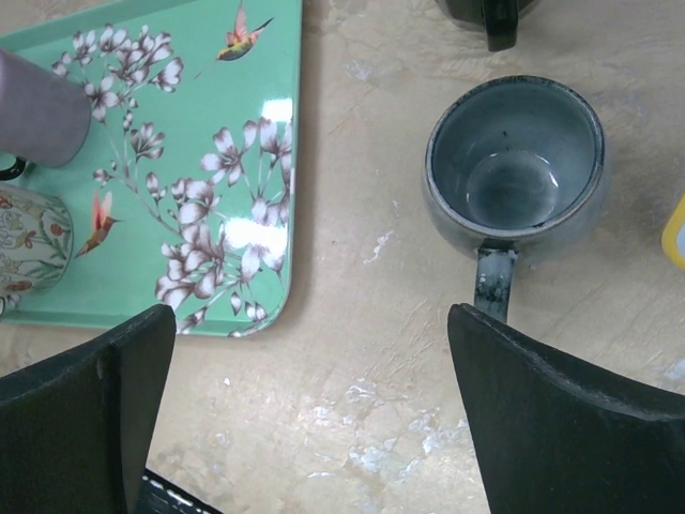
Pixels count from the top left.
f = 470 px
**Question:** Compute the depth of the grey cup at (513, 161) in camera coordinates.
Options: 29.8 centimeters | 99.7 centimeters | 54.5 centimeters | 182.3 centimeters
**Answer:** 29.8 centimeters

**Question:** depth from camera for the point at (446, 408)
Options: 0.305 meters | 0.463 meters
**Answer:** 0.305 meters

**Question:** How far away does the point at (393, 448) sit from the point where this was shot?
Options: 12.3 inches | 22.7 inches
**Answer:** 12.3 inches

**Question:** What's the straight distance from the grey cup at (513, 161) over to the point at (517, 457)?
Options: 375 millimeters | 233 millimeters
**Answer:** 233 millimeters

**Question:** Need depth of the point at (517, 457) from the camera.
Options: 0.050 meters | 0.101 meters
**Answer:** 0.101 meters

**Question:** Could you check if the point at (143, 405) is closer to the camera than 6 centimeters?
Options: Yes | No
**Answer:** No

